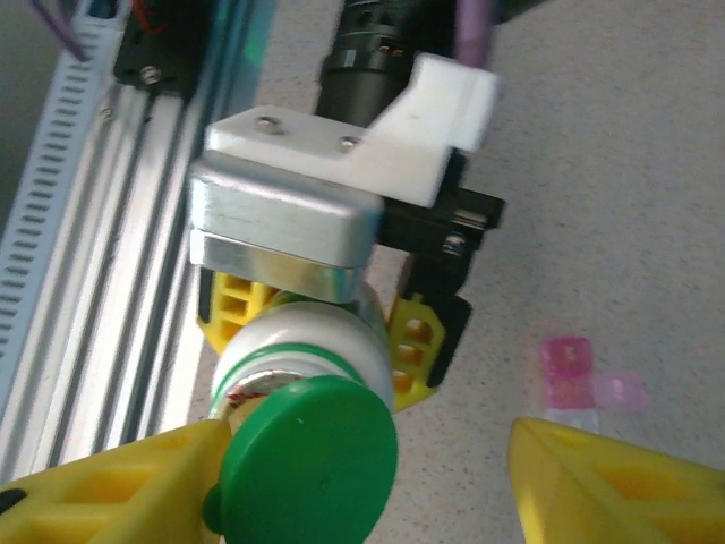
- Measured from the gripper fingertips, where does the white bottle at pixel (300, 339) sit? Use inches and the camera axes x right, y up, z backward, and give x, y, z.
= (-0.7, 0.8, -0.6)
